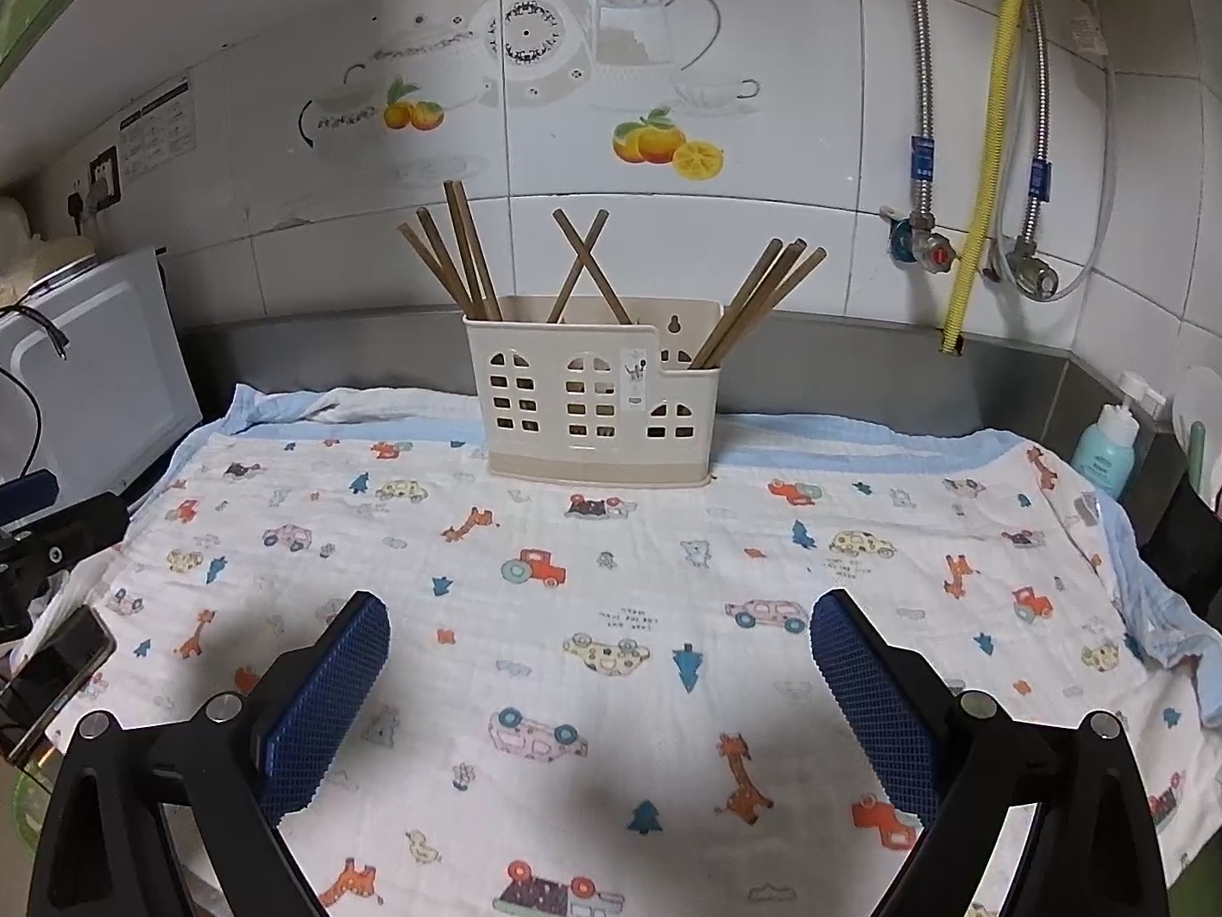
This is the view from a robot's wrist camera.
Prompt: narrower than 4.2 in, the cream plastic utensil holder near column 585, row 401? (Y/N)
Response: N.

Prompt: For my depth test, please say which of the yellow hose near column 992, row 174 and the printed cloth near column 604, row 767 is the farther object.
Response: That would be the yellow hose.

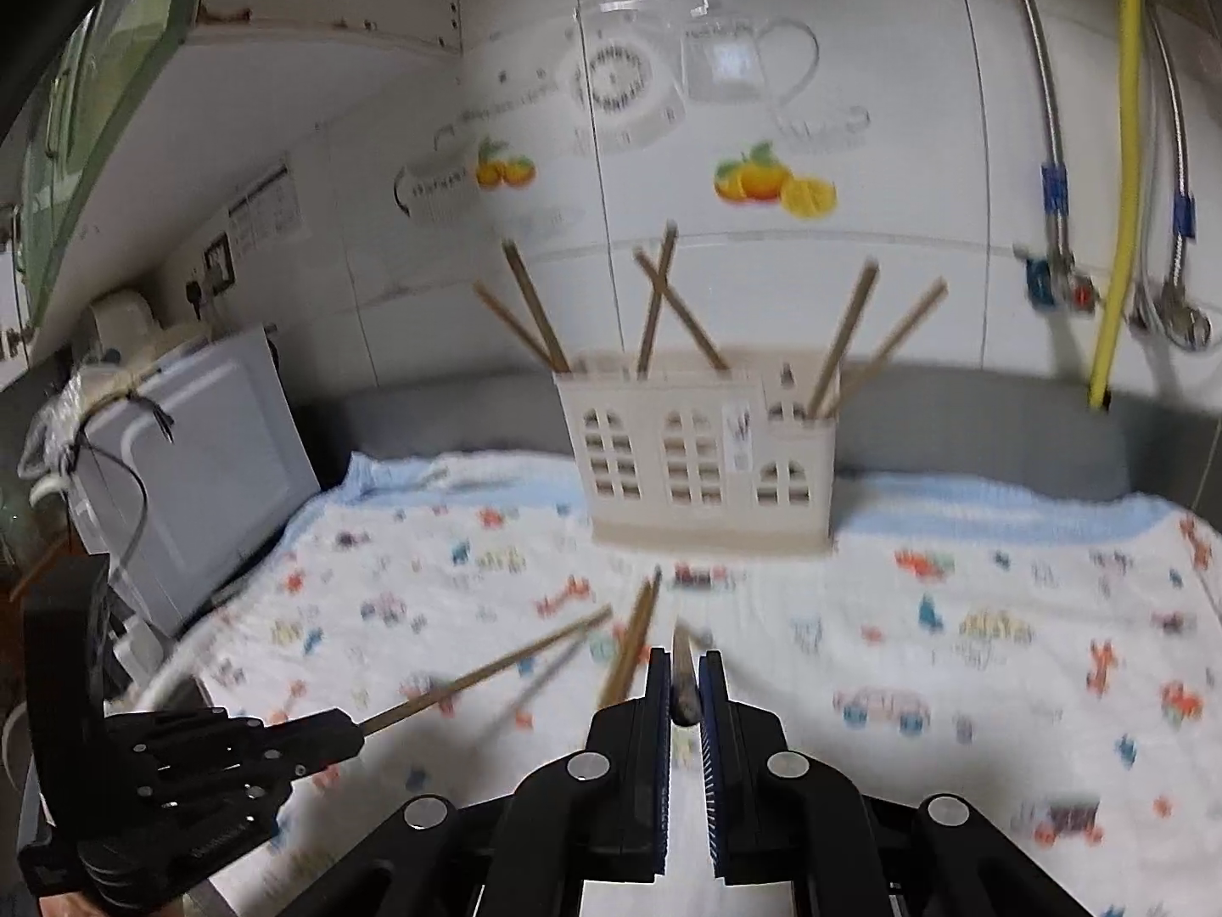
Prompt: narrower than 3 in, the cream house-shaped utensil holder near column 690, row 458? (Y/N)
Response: N.

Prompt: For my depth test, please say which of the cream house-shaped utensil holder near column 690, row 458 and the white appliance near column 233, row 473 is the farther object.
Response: That would be the white appliance.

